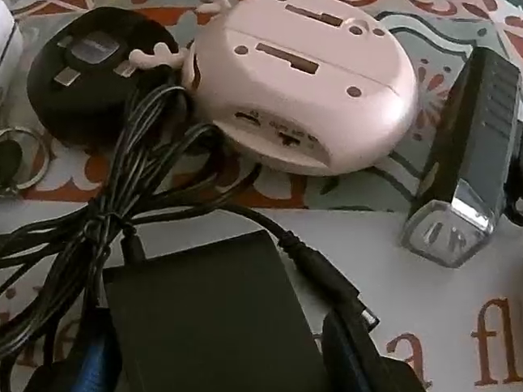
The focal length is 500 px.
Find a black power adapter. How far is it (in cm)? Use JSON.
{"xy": [223, 366], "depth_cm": 10.1}
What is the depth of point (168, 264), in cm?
11.5
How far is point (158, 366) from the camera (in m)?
0.100
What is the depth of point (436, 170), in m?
0.128
